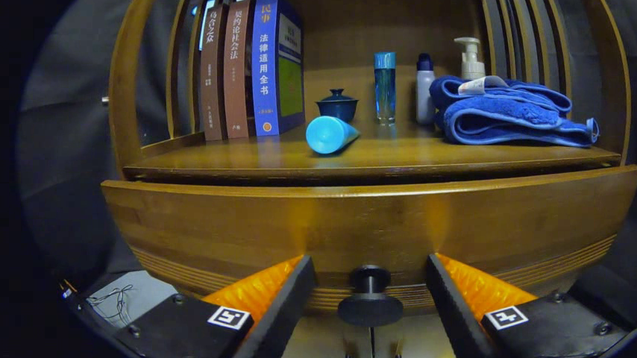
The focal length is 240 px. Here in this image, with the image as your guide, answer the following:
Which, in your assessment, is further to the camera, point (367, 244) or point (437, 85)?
point (437, 85)

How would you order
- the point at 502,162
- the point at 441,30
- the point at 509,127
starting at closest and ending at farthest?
the point at 502,162 < the point at 509,127 < the point at 441,30

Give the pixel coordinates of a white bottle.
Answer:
(424, 88)

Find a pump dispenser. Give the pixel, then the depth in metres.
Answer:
[470,58], 0.308 metres

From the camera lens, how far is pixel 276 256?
0.493 feet

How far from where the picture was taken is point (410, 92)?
0.43m

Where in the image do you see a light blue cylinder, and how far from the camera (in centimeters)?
[330, 133], 18.8 centimeters

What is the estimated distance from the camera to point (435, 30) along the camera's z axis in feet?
1.20

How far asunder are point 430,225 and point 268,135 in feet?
0.96

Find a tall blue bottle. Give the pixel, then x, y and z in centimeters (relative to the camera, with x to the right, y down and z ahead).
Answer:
(384, 86), at (10.1, -17.1, 35.8)

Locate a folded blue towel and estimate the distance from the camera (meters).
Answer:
(509, 112), 0.163 meters

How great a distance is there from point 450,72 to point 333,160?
403 millimetres

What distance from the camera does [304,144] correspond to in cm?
25.3

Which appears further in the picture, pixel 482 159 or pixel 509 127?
pixel 509 127

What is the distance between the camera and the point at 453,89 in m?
0.21

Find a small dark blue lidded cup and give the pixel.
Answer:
[337, 104]

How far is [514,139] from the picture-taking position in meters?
0.19

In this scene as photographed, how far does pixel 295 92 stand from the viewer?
42.0 centimetres

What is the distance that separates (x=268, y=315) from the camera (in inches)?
3.31

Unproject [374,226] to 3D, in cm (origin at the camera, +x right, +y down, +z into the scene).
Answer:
(3.0, 3.0, 13.0)

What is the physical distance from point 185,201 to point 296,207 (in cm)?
8.4

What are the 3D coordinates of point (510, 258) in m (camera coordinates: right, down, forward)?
(0.127, 0.068, 0.121)

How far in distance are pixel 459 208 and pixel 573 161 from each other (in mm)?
130
